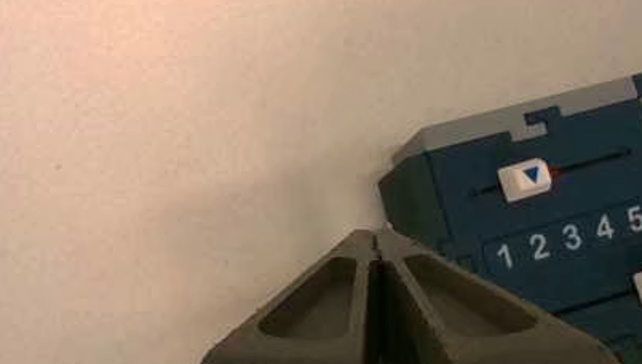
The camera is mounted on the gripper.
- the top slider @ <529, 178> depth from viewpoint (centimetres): 27.4
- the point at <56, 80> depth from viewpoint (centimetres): 36.8
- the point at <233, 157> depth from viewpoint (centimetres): 36.9
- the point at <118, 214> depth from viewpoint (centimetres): 36.1
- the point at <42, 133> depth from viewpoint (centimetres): 36.3
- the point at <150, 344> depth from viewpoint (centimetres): 35.4
